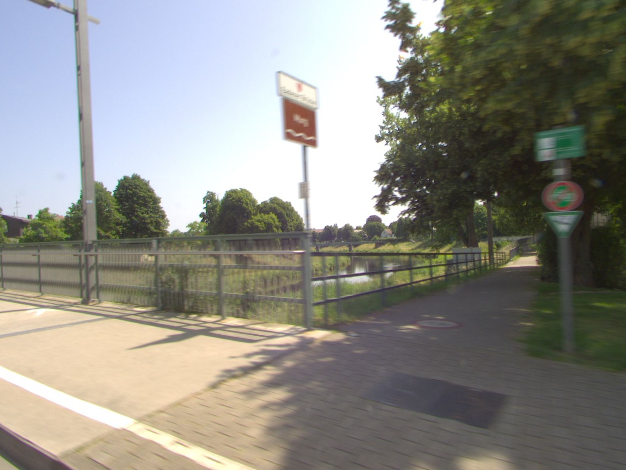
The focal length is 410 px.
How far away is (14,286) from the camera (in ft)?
36.6

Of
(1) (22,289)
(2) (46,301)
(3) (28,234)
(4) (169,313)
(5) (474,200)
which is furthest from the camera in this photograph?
(3) (28,234)

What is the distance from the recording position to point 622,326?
5.86 metres

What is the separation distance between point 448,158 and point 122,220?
77366 millimetres

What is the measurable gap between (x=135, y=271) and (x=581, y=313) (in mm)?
8074

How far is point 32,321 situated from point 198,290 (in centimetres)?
297

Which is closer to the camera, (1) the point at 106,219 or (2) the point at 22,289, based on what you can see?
(2) the point at 22,289

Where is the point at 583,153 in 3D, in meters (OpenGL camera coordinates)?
(2.74, 0.80, -4.15)

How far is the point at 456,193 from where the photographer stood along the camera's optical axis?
12.8 metres

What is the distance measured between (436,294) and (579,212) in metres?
6.22

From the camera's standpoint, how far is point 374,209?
15.0 m

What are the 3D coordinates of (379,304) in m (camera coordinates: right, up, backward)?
(1.39, -1.39, -8.52)

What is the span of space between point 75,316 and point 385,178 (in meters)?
11.2

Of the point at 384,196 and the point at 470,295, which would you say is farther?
the point at 384,196

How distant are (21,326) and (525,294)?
10.6 meters

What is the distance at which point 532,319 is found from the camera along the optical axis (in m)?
6.43

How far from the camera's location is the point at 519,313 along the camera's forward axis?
22.8 feet

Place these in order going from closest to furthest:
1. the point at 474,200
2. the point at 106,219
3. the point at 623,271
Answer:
the point at 474,200
the point at 623,271
the point at 106,219

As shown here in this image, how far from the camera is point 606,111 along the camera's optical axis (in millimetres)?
4325

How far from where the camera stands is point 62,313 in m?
7.66

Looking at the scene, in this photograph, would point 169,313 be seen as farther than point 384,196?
No

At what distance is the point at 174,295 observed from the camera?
284 inches

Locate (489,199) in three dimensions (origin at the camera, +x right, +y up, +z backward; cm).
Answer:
(555, 106, -1288)
